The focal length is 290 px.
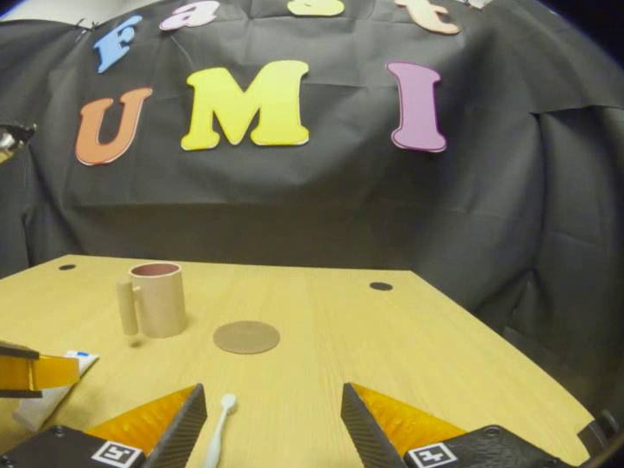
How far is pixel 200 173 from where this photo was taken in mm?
680

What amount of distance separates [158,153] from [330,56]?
0.585 metres

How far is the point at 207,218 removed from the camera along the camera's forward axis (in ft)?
2.272

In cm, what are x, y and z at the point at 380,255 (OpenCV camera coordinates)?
(18.1, 6.0, 71.5)

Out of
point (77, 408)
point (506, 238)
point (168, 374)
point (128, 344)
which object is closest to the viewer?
point (77, 408)

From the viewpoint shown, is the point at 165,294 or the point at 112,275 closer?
the point at 165,294

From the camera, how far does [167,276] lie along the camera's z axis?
319 millimetres

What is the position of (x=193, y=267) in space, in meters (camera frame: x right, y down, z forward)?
(-0.302, 0.093, 0.663)

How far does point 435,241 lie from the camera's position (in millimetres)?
692

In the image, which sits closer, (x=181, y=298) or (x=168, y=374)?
(x=168, y=374)

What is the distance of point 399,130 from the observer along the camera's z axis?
639 mm

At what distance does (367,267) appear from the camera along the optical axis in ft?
2.365

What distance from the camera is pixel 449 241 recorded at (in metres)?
0.687

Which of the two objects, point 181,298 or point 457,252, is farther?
point 457,252

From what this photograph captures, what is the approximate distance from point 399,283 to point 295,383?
0.434m

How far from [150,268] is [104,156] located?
2.144 ft

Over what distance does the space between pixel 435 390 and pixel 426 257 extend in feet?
1.664

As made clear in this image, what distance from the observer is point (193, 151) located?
67.9cm

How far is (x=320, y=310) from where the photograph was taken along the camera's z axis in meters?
0.454

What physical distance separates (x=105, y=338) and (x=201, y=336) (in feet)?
0.469

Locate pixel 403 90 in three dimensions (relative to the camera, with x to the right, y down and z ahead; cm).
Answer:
(25.2, -43.6, 62.2)

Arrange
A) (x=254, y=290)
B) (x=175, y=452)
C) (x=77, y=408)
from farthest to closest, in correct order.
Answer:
(x=254, y=290)
(x=77, y=408)
(x=175, y=452)

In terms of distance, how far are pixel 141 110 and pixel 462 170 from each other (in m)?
0.956
